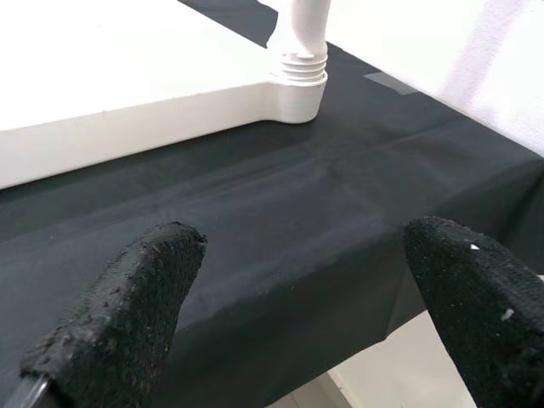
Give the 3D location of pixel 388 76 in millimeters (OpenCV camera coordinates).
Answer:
(146, -163, 449)

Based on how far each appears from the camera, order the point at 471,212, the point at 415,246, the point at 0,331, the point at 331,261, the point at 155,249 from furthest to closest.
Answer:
the point at 471,212 → the point at 331,261 → the point at 0,331 → the point at 415,246 → the point at 155,249

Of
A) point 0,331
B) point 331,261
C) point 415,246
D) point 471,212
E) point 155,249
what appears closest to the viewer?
point 155,249

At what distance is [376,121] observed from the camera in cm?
35.7

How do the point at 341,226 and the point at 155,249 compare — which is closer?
the point at 155,249

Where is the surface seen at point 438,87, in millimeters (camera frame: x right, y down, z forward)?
(188, -133, 399)

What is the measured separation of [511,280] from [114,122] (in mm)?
261

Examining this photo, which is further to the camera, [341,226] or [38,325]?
[341,226]

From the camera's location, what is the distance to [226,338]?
7.38 inches

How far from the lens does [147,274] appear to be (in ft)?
0.230

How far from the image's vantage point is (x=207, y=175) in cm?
26.4

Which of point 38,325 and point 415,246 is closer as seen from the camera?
point 415,246

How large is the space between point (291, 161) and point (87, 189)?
0.153 meters

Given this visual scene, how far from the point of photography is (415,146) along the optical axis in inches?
12.81

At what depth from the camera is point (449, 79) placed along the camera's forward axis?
0.385 meters

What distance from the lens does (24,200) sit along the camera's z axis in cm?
22.6

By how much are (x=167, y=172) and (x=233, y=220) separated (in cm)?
7.1

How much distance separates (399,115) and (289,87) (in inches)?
5.57

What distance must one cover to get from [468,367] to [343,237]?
16.1cm

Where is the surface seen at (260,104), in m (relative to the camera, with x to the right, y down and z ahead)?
(-0.013, -0.087, 0.310)

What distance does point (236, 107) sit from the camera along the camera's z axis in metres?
0.302

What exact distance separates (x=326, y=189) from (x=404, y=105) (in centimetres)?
19.2

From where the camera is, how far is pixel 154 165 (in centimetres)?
26.6
